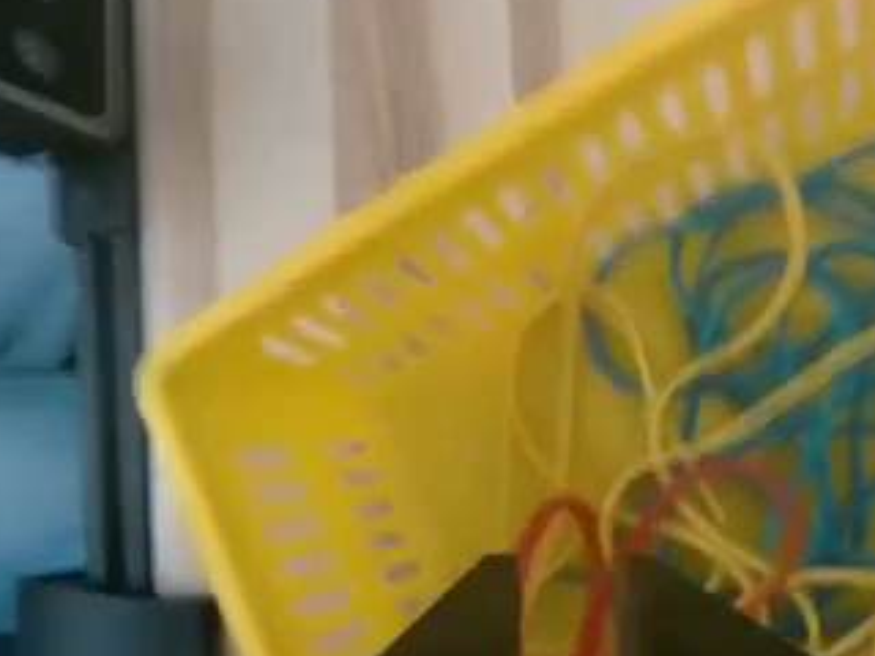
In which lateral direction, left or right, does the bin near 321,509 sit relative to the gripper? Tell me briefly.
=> The bin near 321,509 lies to the gripper's left.
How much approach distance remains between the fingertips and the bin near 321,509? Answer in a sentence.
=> In the pointing direction, the distance still to close between the jaws and the bin near 321,509 is 2.2 in.
